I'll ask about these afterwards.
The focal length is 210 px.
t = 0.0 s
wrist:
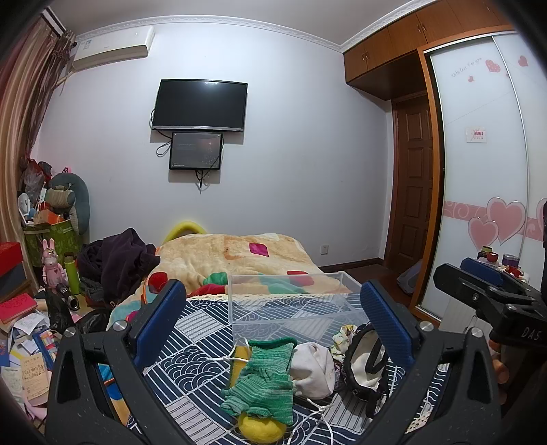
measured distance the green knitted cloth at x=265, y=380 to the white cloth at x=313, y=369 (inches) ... 2.2
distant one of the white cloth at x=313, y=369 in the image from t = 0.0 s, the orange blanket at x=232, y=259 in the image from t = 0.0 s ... orange blanket
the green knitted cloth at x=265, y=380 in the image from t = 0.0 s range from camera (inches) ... 6.6
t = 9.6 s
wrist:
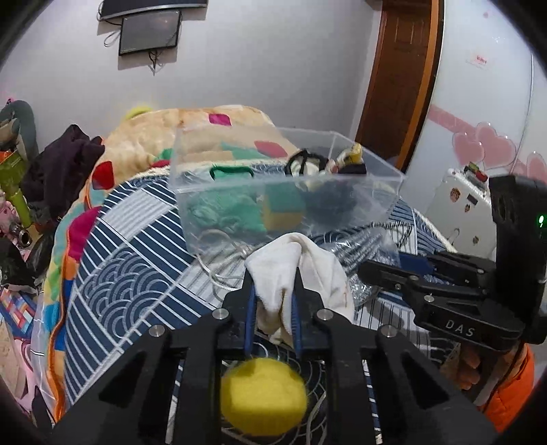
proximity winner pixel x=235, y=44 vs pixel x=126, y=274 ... pixel x=126, y=274
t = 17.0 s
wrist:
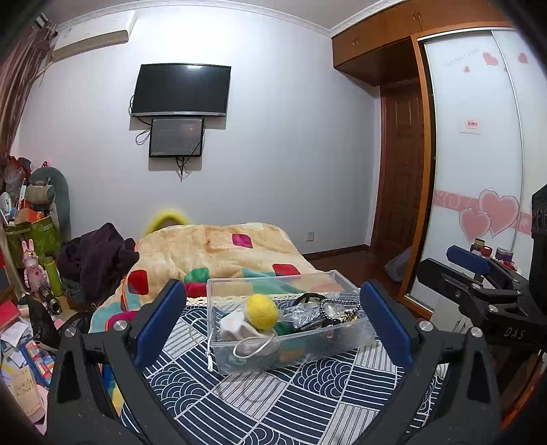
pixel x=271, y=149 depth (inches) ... 65.1
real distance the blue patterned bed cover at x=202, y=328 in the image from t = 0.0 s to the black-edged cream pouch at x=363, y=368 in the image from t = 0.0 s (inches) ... 10.5
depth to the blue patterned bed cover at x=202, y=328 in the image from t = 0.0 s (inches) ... 12.5
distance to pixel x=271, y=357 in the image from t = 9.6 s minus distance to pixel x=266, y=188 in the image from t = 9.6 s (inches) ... -1.4
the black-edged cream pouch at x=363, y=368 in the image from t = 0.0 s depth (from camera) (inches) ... 7.8
